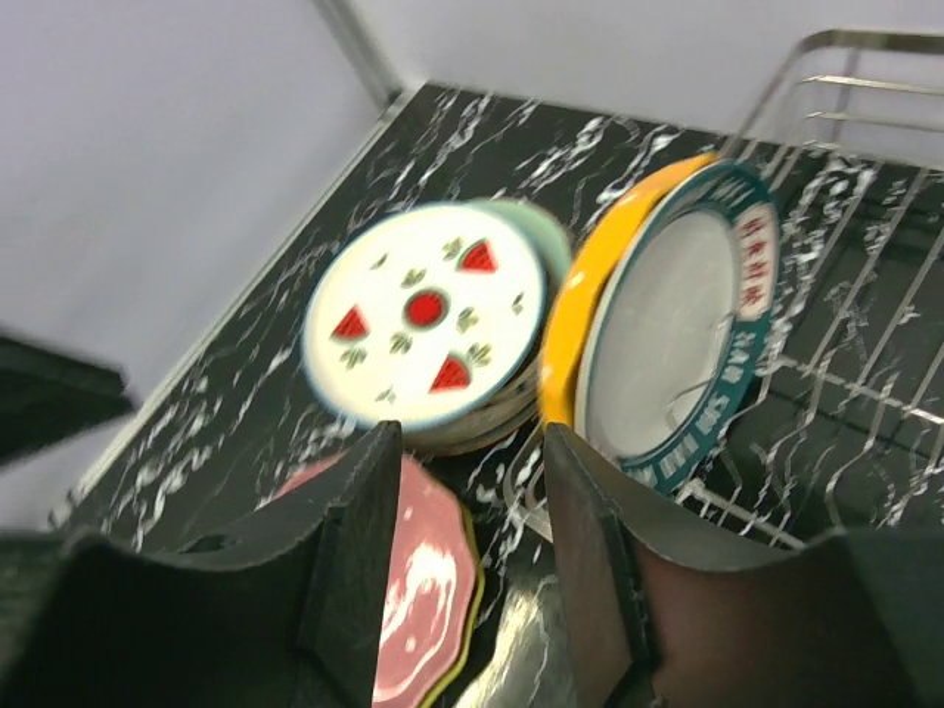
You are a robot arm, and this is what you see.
> The rack near [831, 443] is the target. Which way does the teal-rimmed white round plate near [680, 328] have to move in the image to reach it, right or left?
right
> which way should the gripper go, right or left, to give the yellow scalloped plate near [614, 235] more room?
left
> In this photo, which way must the yellow scalloped plate near [614, 235] travel vertically to reach the rack near [831, 443]: up or down?
down
> Assess: does a 20 cm forward motion of the gripper leave the fingertips short of the rack near [831, 443]?
nope
